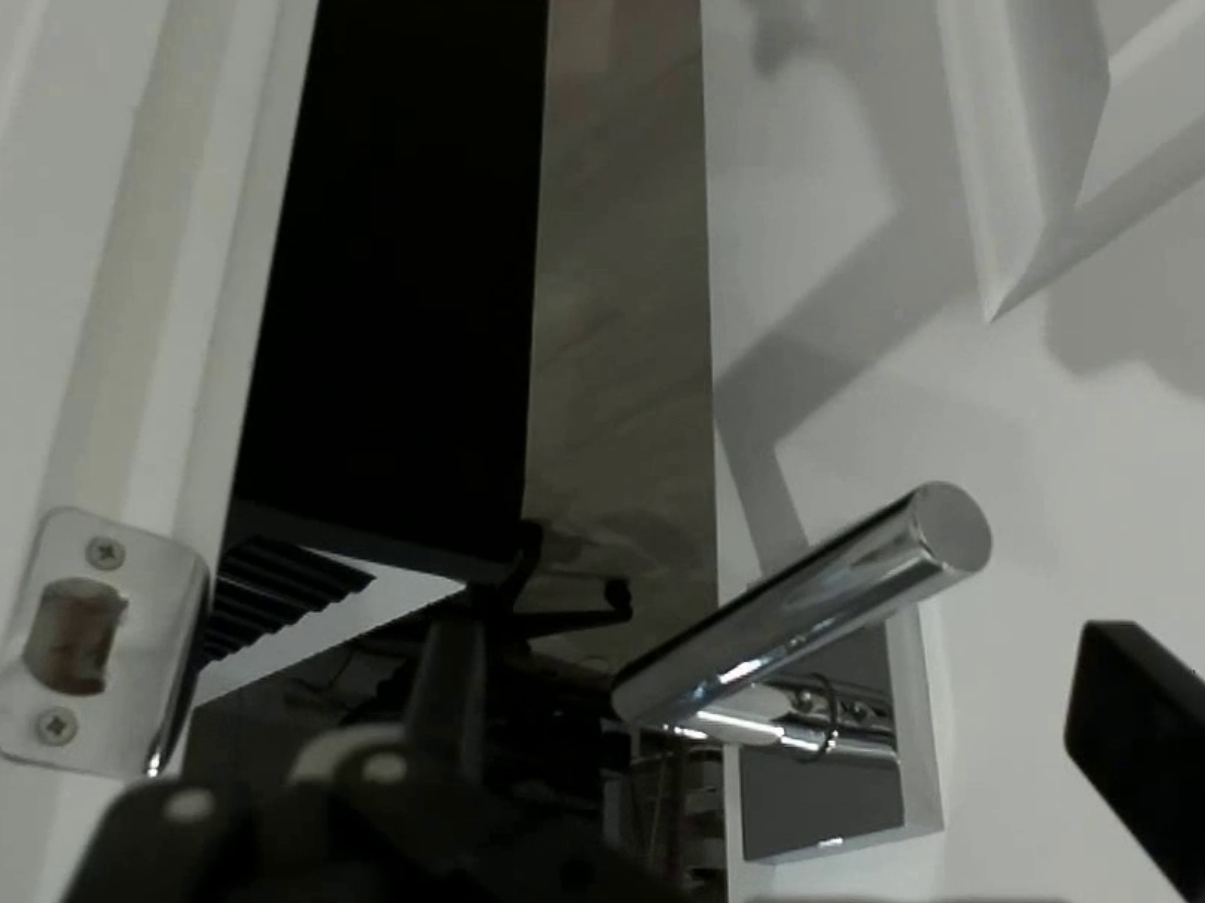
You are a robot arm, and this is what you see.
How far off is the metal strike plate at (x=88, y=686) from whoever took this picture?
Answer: Its depth is about 9.6in.
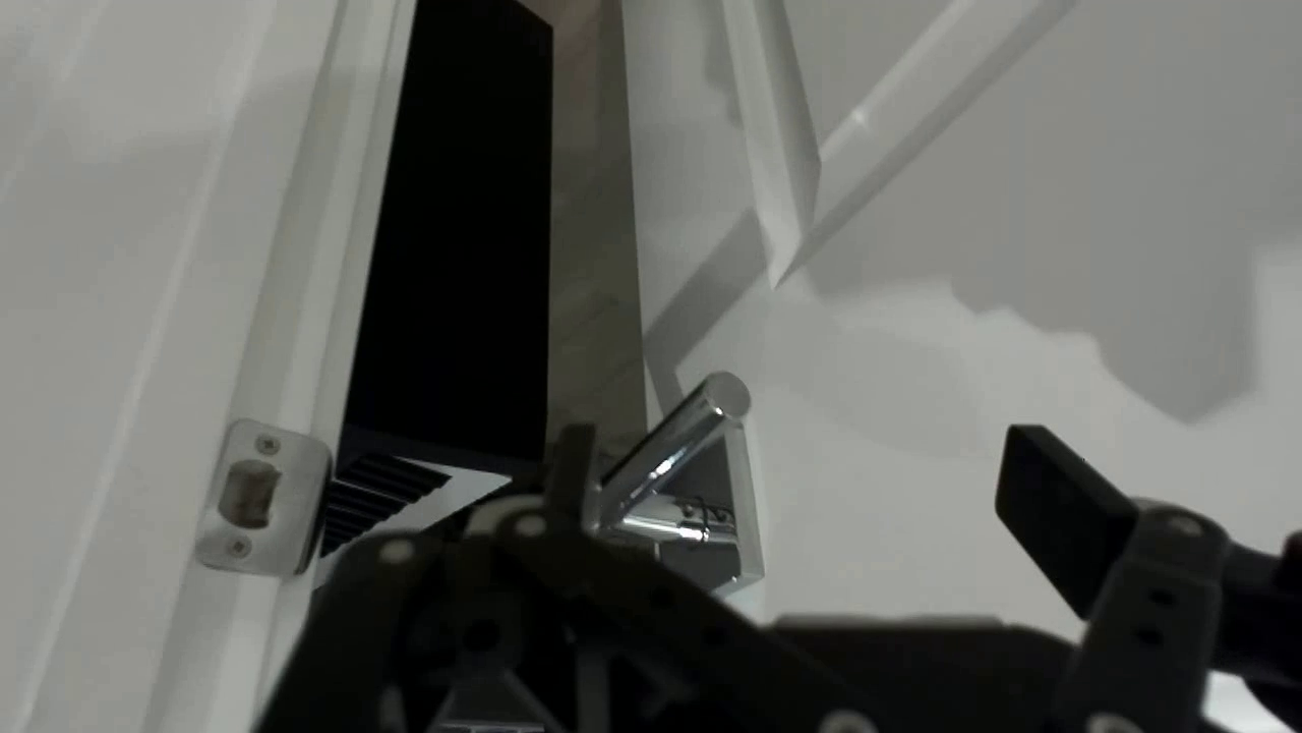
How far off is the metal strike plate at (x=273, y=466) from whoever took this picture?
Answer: Its depth is about 11.7in.
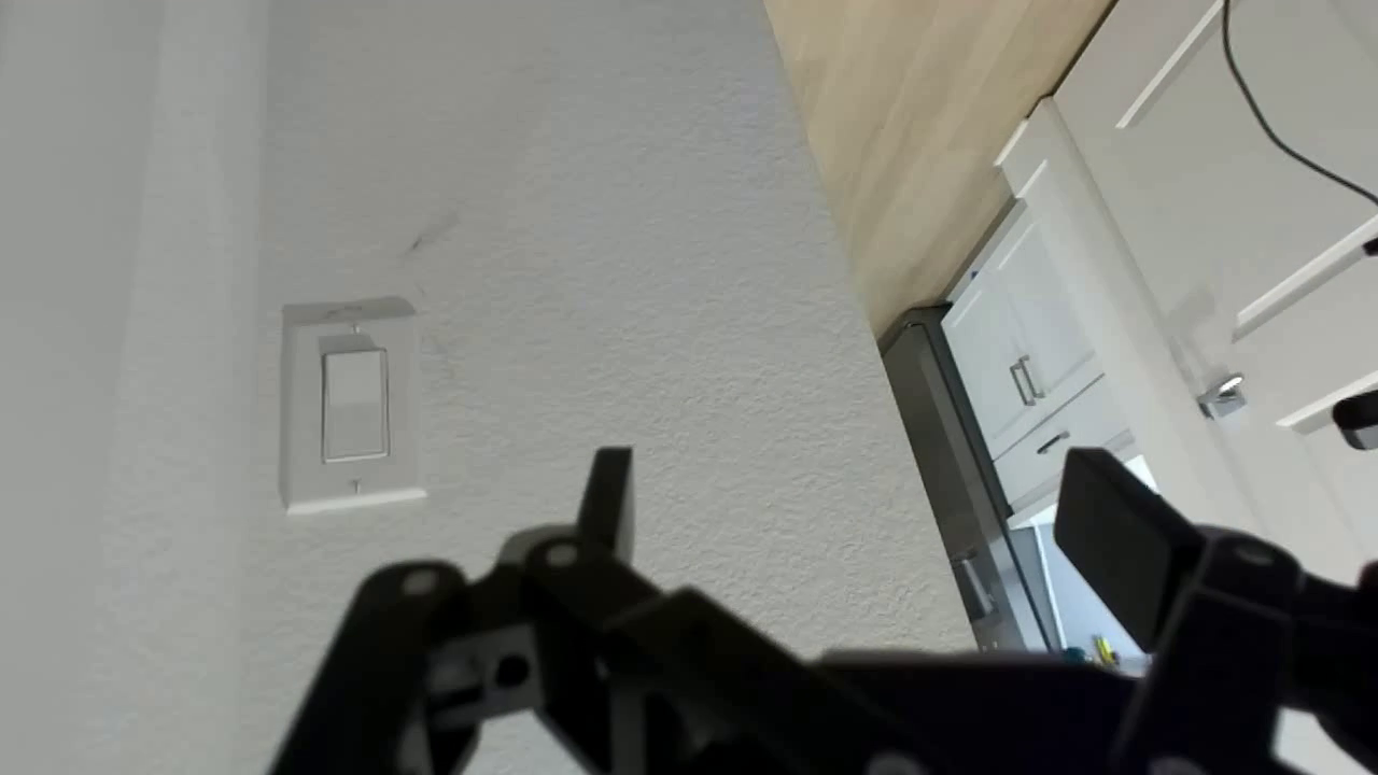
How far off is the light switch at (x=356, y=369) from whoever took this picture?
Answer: Its depth is about 17.3in.
